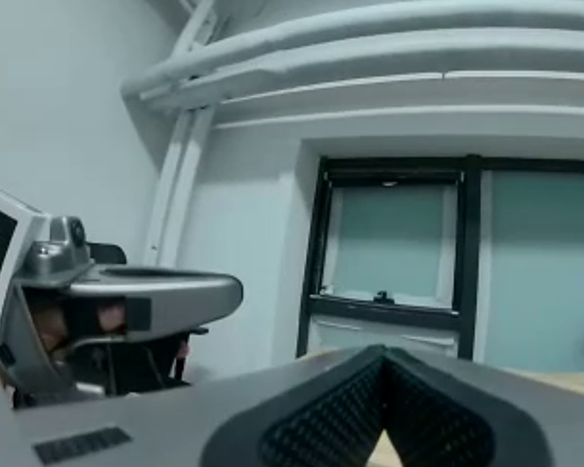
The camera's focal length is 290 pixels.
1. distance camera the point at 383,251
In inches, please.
Looks like 60.9 inches.
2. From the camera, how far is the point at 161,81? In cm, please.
It's roughly 151.4 centimetres from the lens.
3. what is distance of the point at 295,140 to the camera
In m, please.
Somewhere near 1.563 metres.
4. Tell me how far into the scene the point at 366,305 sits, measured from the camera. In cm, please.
That's 149.6 centimetres.
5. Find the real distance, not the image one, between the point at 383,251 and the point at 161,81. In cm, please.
Estimated: 154.1 centimetres.
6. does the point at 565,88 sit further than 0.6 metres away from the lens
yes
